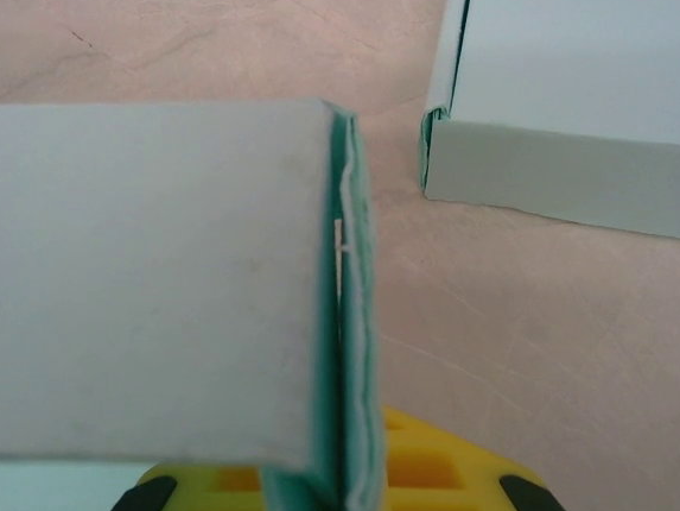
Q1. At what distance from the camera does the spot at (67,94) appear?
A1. 8.1 inches

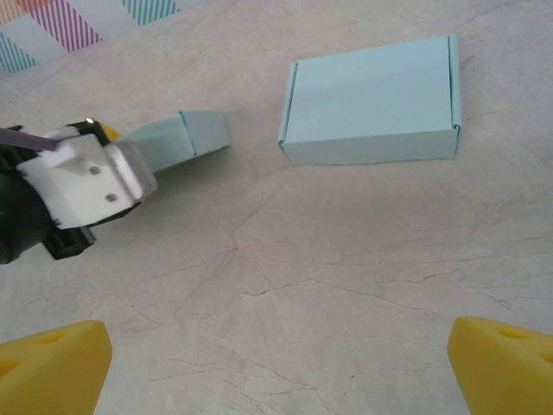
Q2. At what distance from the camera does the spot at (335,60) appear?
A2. 13.1 inches

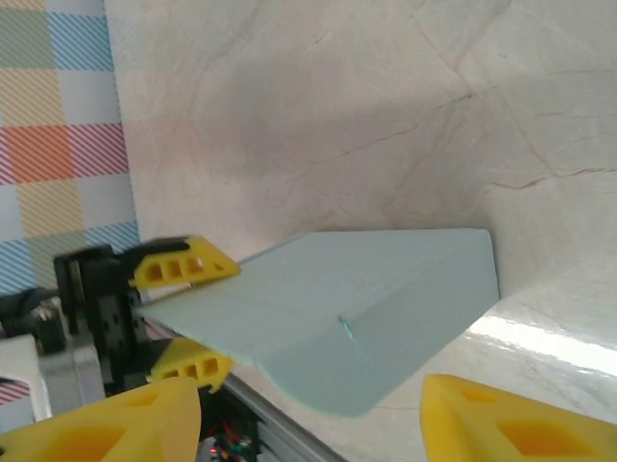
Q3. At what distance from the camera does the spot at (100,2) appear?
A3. 28.3 inches

